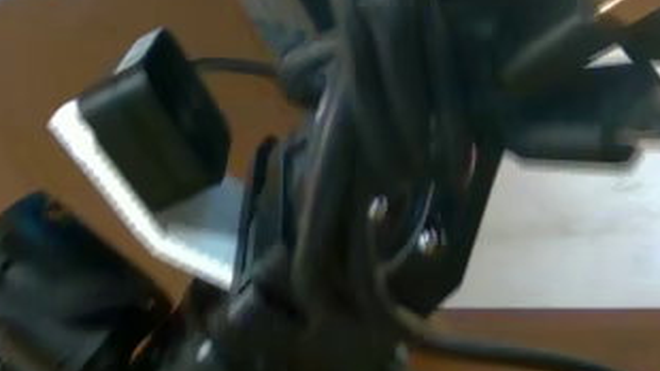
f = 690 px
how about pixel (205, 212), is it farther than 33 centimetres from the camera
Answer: no
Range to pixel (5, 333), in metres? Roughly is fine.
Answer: 0.24 metres
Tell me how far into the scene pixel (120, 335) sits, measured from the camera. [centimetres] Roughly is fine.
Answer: 25 centimetres
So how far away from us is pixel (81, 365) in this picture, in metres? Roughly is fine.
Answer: 0.25 metres
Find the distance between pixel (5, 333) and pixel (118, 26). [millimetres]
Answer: 854 millimetres
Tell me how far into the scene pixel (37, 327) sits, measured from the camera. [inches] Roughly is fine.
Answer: 10 inches
